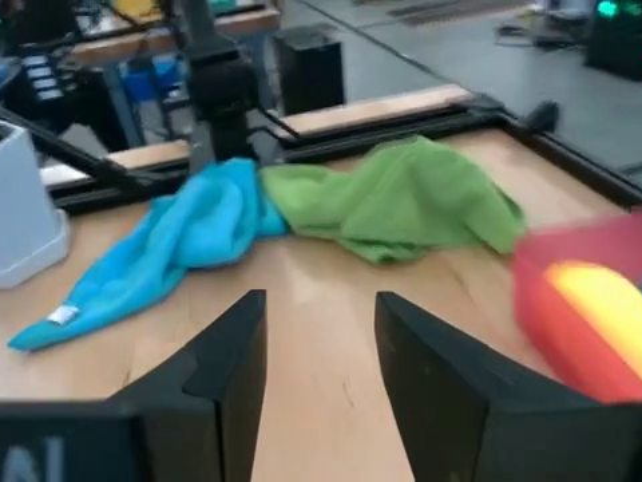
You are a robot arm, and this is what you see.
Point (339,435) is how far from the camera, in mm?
Somewhere near 280 mm.
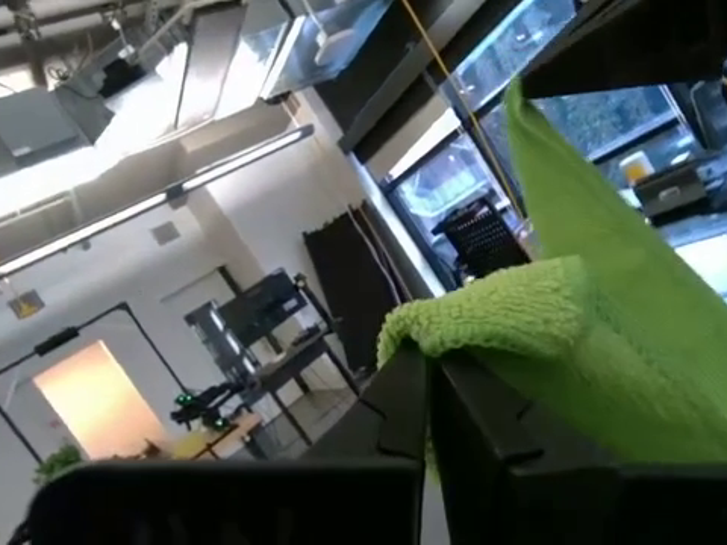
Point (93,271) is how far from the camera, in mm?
Somewhere near 4403 mm.
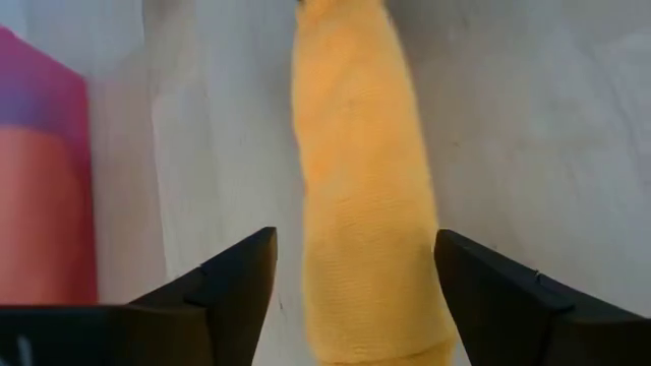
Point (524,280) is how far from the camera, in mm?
Somewhere near 68 mm.
